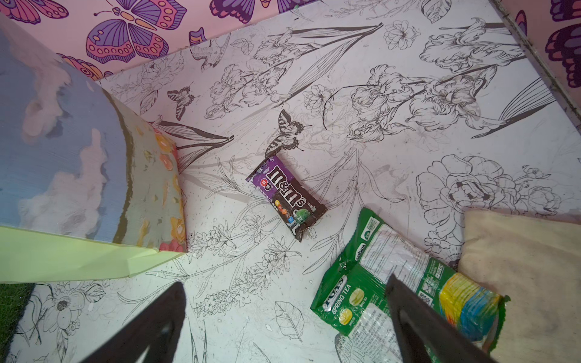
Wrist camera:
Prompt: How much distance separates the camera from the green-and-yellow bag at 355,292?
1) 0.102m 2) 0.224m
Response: 2) 0.224m

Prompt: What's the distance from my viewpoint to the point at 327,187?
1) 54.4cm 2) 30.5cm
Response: 2) 30.5cm

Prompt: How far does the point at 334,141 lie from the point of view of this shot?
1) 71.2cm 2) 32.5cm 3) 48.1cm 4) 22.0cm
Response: 2) 32.5cm

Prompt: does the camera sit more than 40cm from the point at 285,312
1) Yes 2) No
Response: 2) No

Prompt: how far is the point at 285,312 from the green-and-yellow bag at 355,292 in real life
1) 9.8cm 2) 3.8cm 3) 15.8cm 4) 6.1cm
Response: 1) 9.8cm

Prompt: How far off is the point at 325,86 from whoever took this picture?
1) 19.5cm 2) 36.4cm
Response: 2) 36.4cm

